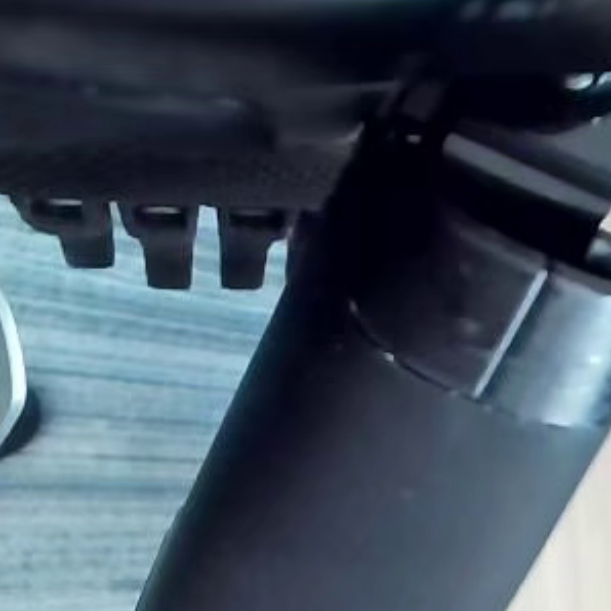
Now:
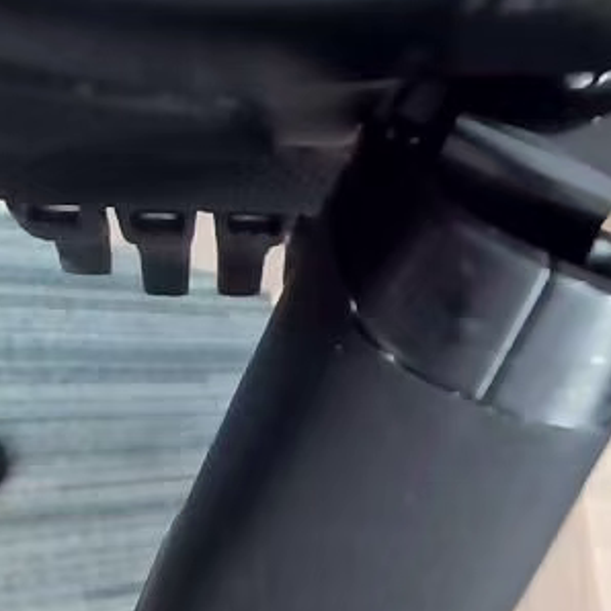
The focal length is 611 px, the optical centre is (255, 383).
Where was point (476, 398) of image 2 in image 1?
moved
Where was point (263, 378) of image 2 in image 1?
on the gripper
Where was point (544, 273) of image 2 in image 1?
on the gripper
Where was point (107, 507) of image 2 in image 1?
[145, 485]
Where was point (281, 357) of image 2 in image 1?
on the gripper
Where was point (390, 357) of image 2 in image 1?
moved
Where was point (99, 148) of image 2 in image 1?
on the gripper
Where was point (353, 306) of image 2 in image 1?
on the gripper
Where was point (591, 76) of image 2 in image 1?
on the gripper
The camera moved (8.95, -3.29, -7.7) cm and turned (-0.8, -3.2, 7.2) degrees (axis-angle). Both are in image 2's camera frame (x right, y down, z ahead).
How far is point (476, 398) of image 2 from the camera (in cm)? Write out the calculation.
Match in image 1: it moved, so can't triangulate
Depth by eye ≈ 4.8 cm
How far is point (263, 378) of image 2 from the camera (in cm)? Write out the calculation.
Match in image 1: it moves with the camera, so can't triangulate
Depth by eye ≈ 5.6 cm
